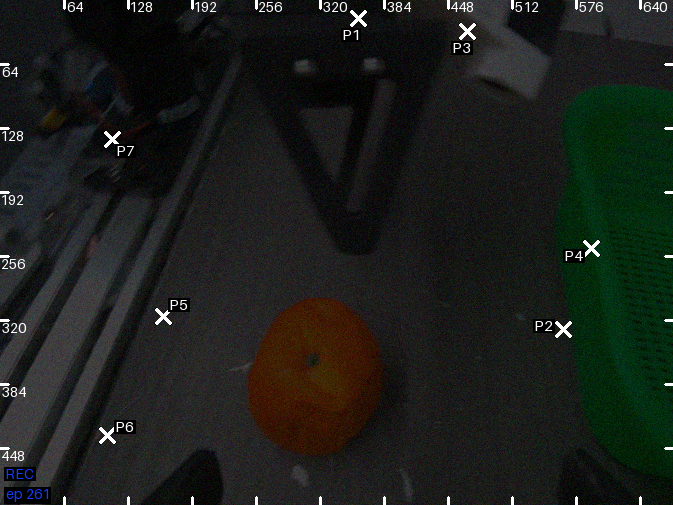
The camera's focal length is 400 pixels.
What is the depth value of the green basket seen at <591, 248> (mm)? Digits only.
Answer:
196
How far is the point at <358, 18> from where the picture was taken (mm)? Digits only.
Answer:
128
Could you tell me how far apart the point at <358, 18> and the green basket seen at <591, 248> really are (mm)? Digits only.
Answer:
160
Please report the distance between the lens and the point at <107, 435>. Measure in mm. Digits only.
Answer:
254
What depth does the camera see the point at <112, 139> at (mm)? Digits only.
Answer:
355
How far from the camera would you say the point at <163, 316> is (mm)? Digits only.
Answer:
292
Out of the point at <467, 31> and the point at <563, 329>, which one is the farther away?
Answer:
point at <563, 329>
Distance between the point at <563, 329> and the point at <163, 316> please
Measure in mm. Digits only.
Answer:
280
